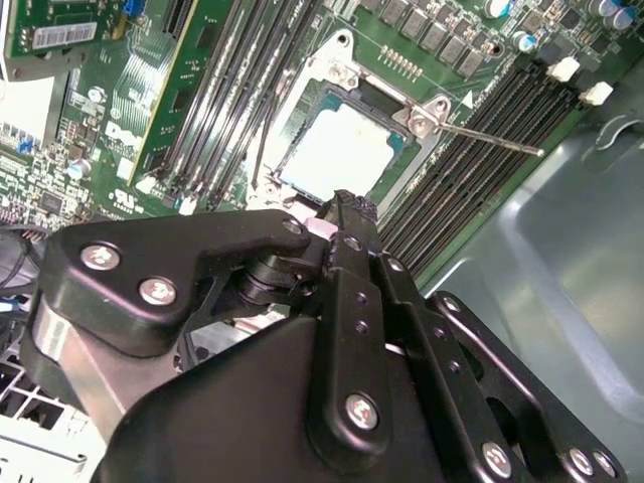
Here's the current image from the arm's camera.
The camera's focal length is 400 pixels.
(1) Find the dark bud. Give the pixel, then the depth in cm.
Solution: I can't see the dark bud here.
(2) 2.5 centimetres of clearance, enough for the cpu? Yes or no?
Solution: No.
